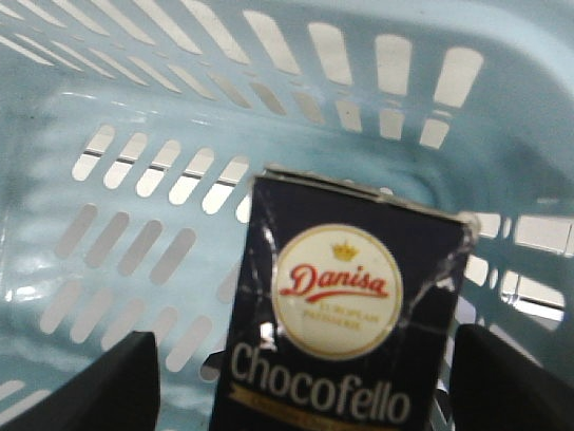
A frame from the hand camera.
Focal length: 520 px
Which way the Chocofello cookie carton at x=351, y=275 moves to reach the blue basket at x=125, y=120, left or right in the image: left.
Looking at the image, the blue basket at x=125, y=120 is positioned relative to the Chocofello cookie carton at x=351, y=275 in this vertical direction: up.
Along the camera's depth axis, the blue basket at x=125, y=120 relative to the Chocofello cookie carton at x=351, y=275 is farther.
